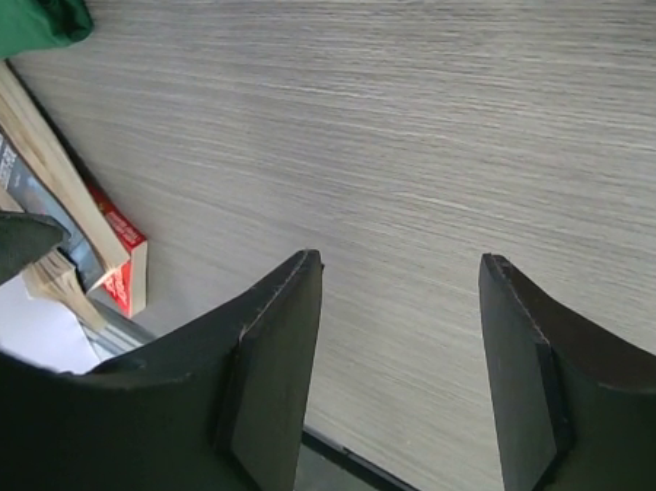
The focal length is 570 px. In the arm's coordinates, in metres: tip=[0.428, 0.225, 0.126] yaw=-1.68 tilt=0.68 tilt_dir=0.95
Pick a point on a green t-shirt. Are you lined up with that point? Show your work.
Green t-shirt: pixel (9, 2)
Going straight down, the gripper lands at: (559, 120)
Gap right in the picture ≈ -0.357 m
Gap up in the picture ≈ 0.003 m
Picture right, in the arm's axes = (cos(yaw), sin(yaw)) = (cos(-1.68), sin(-1.68)) = (-0.109, -0.994)
Picture up, in the arm's axes = (-sin(yaw), cos(yaw)) = (0.994, -0.109)
Move = gap right · picture right + gap up · picture up = -0.357 · (-0.109, -0.994) + 0.003 · (0.994, -0.109) = (0.042, 0.355) m
Target = tip + move = (0.428, 0.225) + (0.042, 0.355) = (0.470, 0.580) m
Distance to move = √(0.042² + 0.355²) = 0.357 m
Lined up (within 0.02 m)? 0.357 ≥ 0.02, so no
